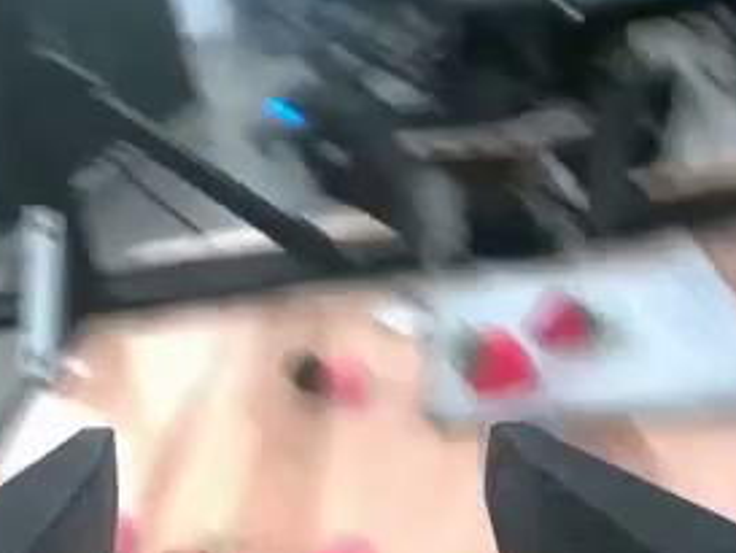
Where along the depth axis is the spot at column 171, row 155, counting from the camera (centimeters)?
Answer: Approximately 70.5 cm
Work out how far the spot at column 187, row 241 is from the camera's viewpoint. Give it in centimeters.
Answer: Approximately 87.2 cm
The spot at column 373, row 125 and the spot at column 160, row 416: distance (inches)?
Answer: Approximately 10.1 in
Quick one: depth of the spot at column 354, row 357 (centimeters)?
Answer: Approximately 57.9 cm
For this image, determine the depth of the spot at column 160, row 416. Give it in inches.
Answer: Approximately 22.7 in
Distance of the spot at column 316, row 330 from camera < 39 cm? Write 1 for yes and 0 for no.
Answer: 0
